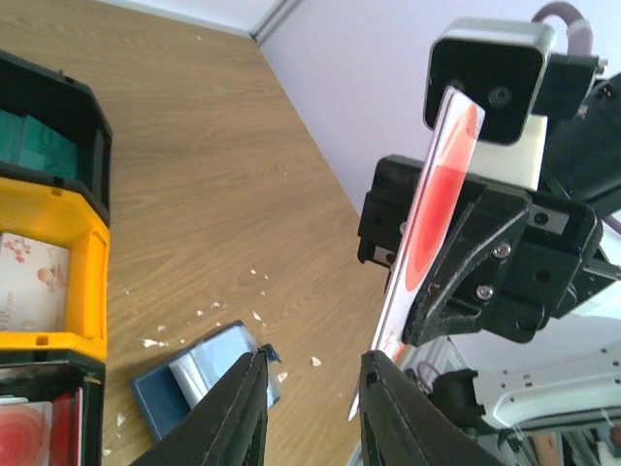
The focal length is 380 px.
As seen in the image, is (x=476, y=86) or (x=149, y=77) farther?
(x=149, y=77)

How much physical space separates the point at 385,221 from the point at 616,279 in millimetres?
180

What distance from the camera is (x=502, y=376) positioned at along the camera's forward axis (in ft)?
1.585

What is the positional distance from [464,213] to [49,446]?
12.57 inches

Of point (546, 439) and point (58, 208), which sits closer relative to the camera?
point (58, 208)

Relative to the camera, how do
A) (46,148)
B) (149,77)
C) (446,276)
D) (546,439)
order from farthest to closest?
(546,439)
(149,77)
(46,148)
(446,276)

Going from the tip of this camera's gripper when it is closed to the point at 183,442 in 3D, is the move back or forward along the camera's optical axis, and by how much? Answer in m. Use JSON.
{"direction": "back", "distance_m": 0.040}

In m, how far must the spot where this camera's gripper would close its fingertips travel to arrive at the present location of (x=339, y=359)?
0.485

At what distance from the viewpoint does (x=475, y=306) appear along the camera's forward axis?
0.168 meters

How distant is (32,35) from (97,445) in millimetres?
433

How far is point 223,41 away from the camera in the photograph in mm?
711

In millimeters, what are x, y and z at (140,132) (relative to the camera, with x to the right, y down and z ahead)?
(-211, -131, 472)

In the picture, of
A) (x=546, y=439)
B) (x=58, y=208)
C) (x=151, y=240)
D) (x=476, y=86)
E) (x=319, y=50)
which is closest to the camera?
(x=476, y=86)

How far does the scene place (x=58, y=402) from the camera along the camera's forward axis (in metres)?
0.279

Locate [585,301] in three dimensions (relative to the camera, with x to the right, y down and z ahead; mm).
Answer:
(198, 46, 270)

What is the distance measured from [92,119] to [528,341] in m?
0.410

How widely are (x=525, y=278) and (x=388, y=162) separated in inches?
3.34

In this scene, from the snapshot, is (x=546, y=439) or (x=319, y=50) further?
(x=546, y=439)

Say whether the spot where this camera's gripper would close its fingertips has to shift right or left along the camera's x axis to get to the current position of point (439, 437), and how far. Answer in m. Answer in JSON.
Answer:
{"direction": "right", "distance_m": 0.018}

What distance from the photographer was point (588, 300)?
0.272 m

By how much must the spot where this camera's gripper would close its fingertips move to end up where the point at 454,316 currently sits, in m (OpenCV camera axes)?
(0.056, -0.003, 0.053)

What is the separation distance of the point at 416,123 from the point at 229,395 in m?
0.744

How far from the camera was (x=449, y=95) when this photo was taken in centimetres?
7.7

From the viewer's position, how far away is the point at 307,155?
0.750 m

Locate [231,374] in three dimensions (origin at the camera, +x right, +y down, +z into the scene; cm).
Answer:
(-1.6, 2.8, 7.8)

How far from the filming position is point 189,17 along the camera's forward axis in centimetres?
66.2

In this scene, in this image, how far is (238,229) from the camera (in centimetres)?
52.3
